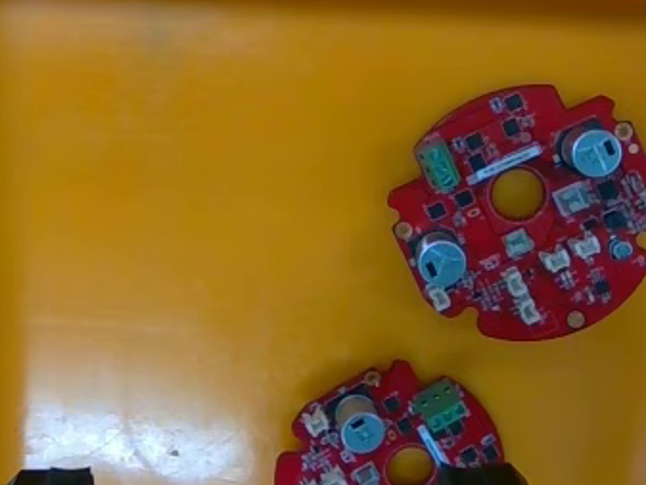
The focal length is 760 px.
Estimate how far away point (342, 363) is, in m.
0.292
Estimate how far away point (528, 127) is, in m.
0.264
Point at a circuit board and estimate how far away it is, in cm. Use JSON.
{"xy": [585, 250], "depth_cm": 26.3}
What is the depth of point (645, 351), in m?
0.286
